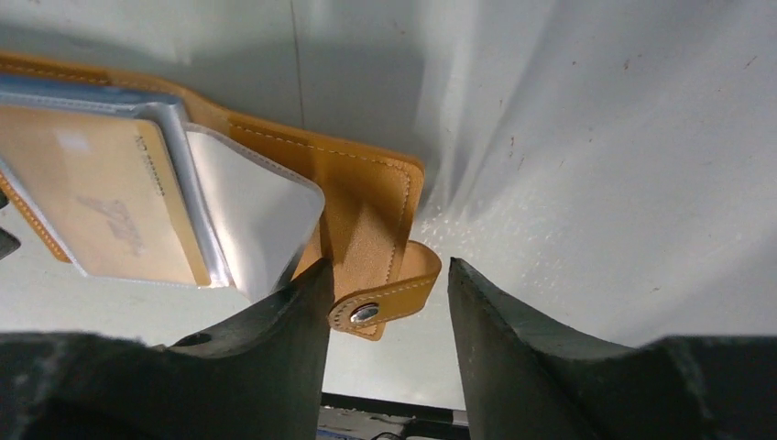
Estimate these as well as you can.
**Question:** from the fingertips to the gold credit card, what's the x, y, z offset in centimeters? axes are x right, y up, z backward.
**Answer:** (-9.7, 3.7, 2.5)

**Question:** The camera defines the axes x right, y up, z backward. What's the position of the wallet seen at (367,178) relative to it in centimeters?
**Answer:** (-0.8, 1.4, -12.7)

